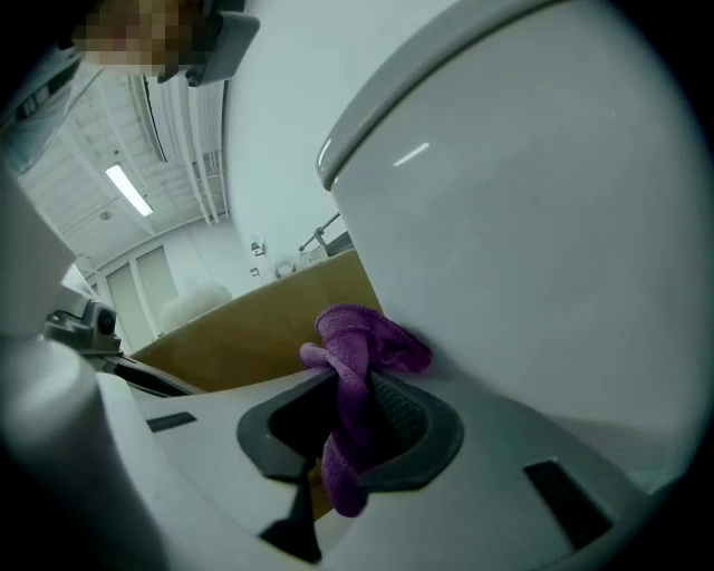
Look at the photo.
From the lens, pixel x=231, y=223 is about 284 cm away.
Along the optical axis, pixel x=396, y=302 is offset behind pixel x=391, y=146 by 5 cm.
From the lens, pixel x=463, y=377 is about 9 cm away.
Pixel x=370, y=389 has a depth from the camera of 9 cm.
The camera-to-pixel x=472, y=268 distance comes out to 7 cm.
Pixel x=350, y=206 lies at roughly 11 cm from the camera.
